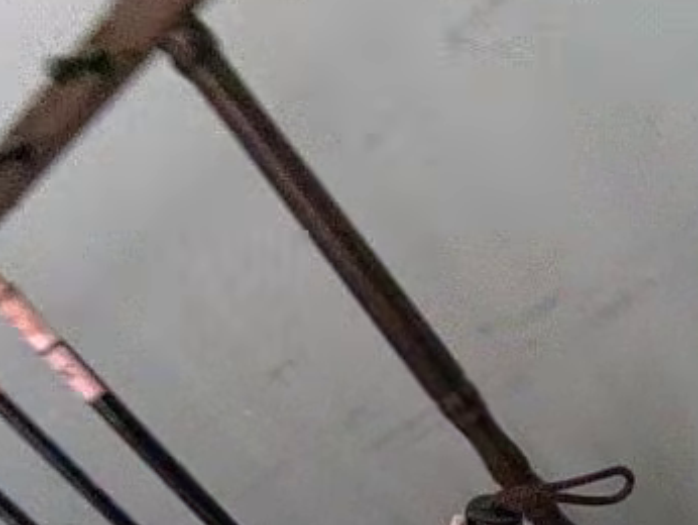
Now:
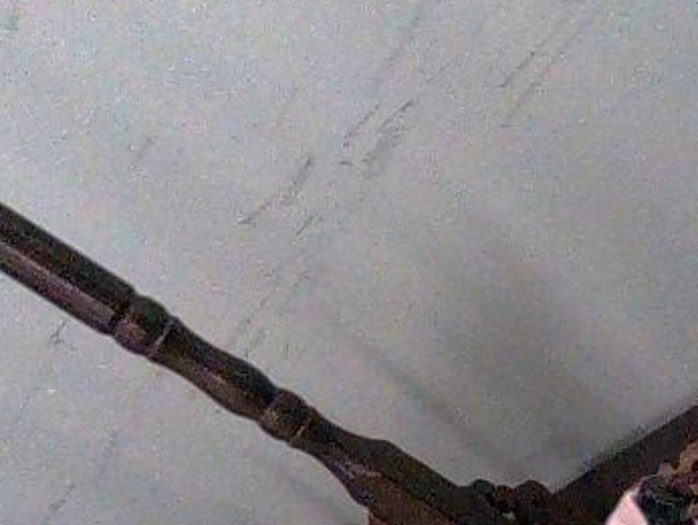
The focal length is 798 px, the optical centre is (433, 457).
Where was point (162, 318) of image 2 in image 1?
[476, 400]
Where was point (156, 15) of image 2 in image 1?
[485, 167]
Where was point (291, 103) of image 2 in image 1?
[558, 256]
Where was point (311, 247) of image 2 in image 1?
[525, 363]
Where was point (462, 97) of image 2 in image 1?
[694, 289]
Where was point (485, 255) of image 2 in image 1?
[662, 408]
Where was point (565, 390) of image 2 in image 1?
out of view
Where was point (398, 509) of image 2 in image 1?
out of view
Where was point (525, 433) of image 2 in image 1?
out of view
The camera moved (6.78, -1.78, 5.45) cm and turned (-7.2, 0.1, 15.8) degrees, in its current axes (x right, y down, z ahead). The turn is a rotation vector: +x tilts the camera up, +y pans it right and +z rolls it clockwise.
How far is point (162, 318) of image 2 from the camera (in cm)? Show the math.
In image 1: (476, 400)
Lens distortion: small
With the camera's turn undone = (476, 400) rotated by (7.2, -0.1, -15.8) degrees = (444, 289)
Parallax in x = 444 - 162 = 282 px
Pixels from centre = 444 - 433 = 11 px
Depth = (focal length * move right - pixels from centre * move ahead) / parallax = (798 * 6.78 - 11 * 5.45) / 282 = (5410.44 - 59.95) / 282 = 5350.49 / 282 = 19.0 cm
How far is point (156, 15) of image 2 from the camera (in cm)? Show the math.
In image 1: (485, 167)
Lens distortion: small
With the camera's turn undone = (485, 167) rotated by (7.2, -0.1, -15.8) degrees = (387, 45)
Parallax in x = 387 - 156 = 231 px
Pixels from centre = 387 - 433 = -46 px
Depth = (focal length * move right - pixels from centre * move ahead) / parallax = (798 * 6.78 - (-46) * 5.45) / 231 = (5410.44 - (-250.7)) / 231 = 5661.14 / 231 = 24.5 cm
